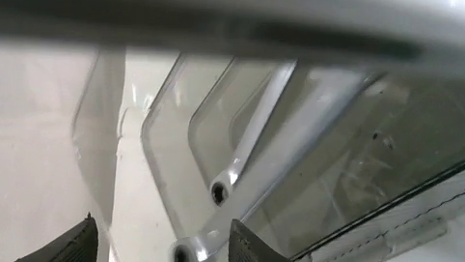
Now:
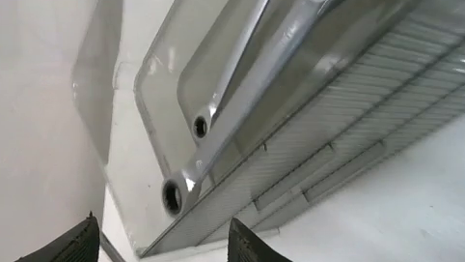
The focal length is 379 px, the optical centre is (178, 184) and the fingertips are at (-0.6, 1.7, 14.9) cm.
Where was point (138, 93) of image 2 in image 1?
[145, 141]
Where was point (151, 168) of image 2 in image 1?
[158, 224]
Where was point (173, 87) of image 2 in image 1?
[183, 130]
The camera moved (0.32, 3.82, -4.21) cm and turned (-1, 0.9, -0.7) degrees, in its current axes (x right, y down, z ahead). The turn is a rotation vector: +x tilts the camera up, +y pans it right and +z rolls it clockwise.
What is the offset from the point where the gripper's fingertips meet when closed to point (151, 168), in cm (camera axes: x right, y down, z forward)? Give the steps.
Same point in image 1: (158, 224)
Lens distortion: small
With the camera's turn undone = (158, 224) rotated by (1, -0.9, 0.7) degrees = (152, 217)
Disparity in y = 217 - 168 = 49 px
Pixels from centre = 217 - 184 = 33 px
Depth = (focal length × move down - pixels from centre × move ahead) / disparity = (379 × 3.82 - 33 × (-4.21)) / 49 = (1447.78 - (-138.93)) / 49 = 1586.71 / 49 = 32.4 cm
Right of the camera = (x - centre x) × depth / focal length = (151 - 178) × 32.4 / 379 = -2.3 cm
Down from the camera = (y - centre y) × depth / focal length = (168 - 184) × 32.4 / 379 = -1.4 cm
Offset = (right, down, depth) - fingertips = (-2.3, -1.4, 32.4) - (-0.6, 1.7, 14.9) = (-1.7, -3.1, 17.5) cm
Between the fingers? no
